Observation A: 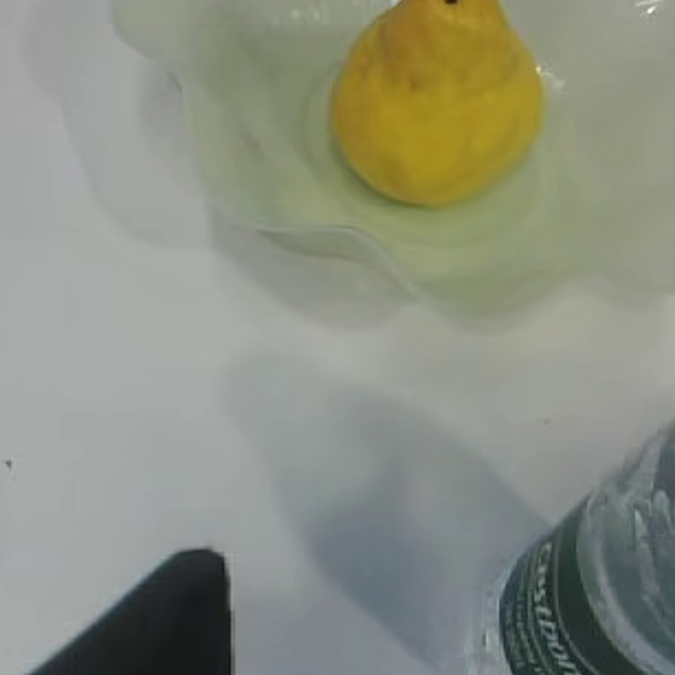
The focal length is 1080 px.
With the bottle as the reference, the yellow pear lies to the left in the picture.
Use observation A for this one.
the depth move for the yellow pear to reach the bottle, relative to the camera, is closer
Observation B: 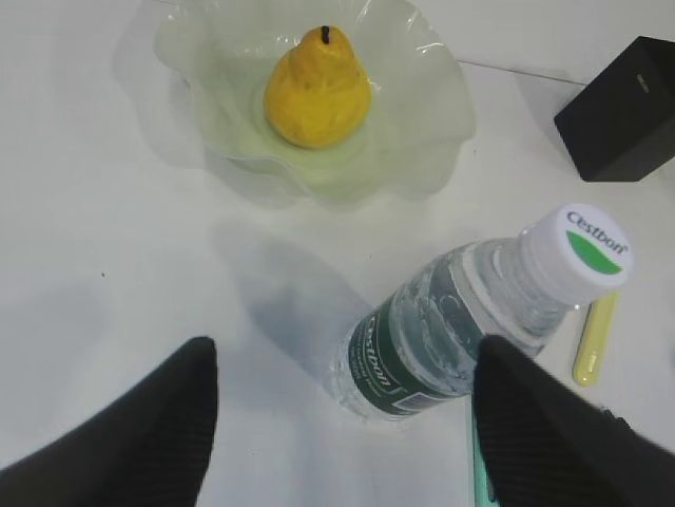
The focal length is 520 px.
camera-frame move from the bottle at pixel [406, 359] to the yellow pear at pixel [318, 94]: 43 millimetres left, 145 millimetres up and 99 millimetres forward
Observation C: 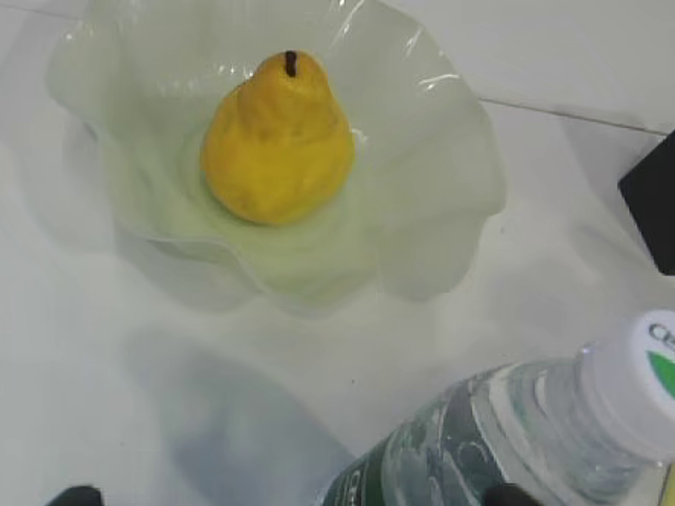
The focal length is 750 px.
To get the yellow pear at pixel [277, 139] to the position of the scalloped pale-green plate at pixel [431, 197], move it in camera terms 82 millimetres right, 12 millimetres down and 71 millimetres forward.
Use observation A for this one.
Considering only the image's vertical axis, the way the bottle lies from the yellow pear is down.
